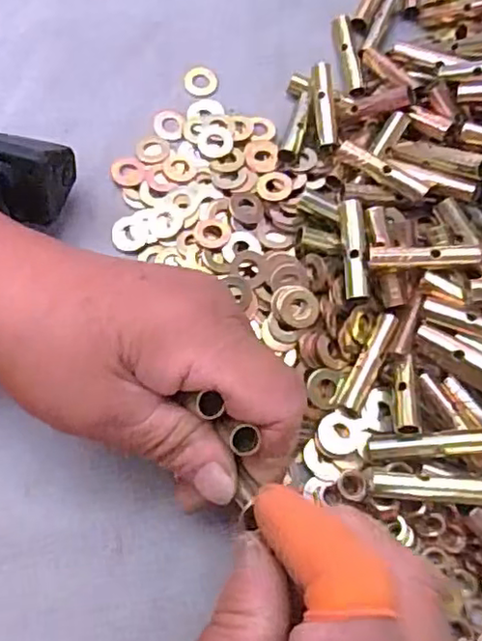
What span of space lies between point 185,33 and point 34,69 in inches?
3.16

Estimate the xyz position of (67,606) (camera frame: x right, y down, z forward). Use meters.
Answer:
(-0.065, 0.107, 0.231)

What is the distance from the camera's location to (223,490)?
0.675 ft

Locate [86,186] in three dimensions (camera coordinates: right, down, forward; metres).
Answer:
(-0.071, -0.061, 0.280)

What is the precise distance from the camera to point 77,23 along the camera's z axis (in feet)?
1.004

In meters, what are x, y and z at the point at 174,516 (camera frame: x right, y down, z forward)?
(-0.026, 0.077, 0.244)

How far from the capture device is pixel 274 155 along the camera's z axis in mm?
291

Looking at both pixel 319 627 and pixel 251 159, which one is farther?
pixel 251 159

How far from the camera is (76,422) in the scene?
194mm

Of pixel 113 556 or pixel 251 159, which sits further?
pixel 251 159

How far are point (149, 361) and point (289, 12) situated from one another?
0.776 feet

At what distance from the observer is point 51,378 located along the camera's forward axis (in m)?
0.191

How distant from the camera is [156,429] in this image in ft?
0.651

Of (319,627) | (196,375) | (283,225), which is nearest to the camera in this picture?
(319,627)

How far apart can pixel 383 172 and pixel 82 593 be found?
0.698ft

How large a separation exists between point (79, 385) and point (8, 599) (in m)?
0.099

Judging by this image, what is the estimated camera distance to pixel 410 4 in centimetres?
33.7

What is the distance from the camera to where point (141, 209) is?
28.1cm

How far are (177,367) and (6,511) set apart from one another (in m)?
0.107

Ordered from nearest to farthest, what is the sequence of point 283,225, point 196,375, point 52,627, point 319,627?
point 319,627
point 196,375
point 52,627
point 283,225

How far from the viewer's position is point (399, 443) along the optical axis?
24.7cm

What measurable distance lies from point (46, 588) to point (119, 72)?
0.235 meters

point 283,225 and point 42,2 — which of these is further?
point 42,2
